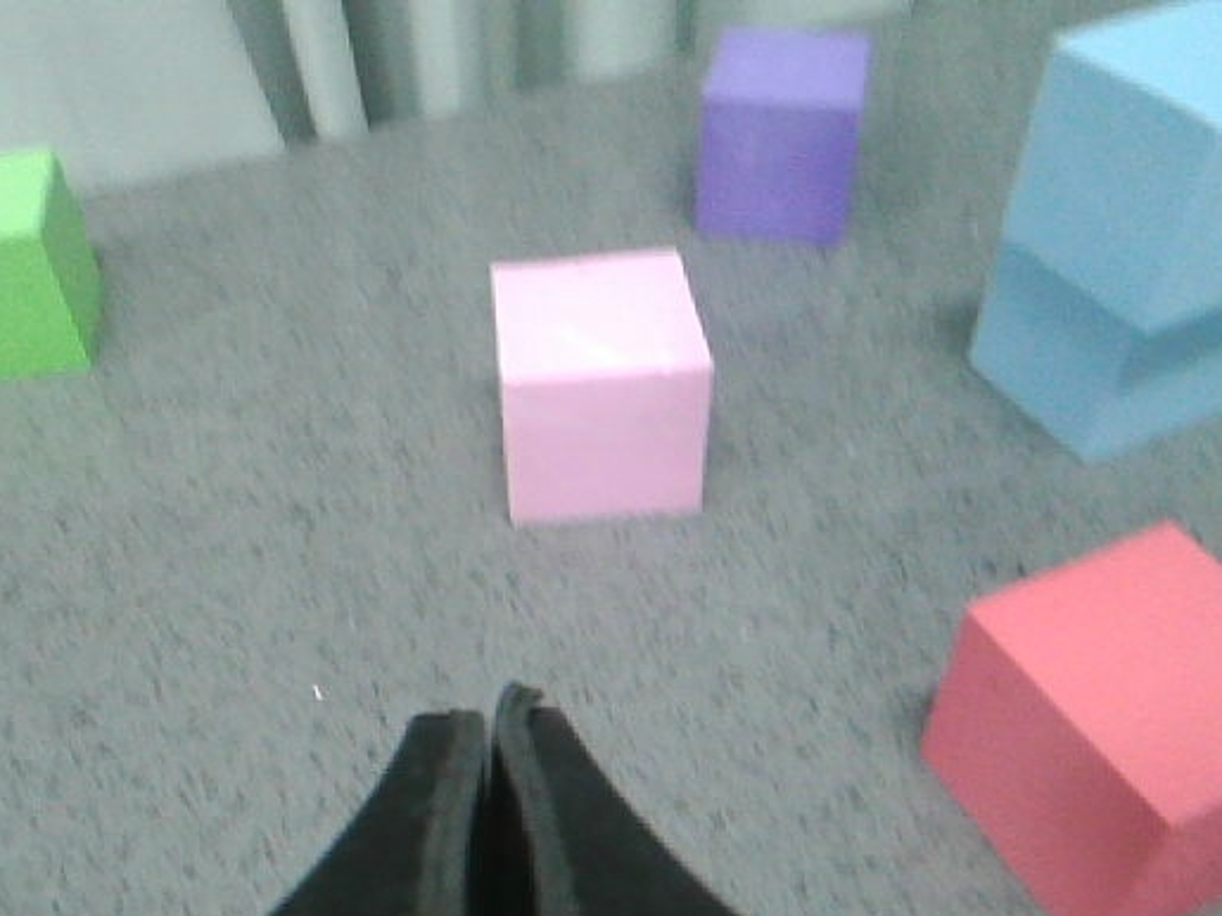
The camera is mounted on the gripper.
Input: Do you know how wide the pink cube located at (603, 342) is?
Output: ~0.062 meters
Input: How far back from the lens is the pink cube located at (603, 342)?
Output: ~0.347 meters
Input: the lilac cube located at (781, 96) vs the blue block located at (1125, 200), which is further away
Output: the lilac cube
